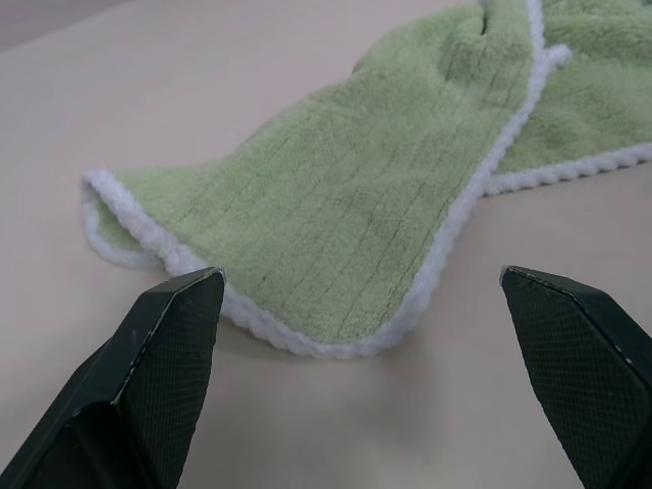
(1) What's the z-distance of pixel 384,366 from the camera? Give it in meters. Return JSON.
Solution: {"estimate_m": 0.135}
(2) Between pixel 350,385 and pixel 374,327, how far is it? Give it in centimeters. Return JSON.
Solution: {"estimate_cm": 2.2}
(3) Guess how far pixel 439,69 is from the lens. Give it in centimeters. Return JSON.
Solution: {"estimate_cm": 20.7}
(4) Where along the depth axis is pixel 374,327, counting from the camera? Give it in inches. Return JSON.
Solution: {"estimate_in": 5.6}
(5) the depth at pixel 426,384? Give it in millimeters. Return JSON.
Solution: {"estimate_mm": 129}
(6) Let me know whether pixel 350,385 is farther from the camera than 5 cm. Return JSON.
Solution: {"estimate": true}
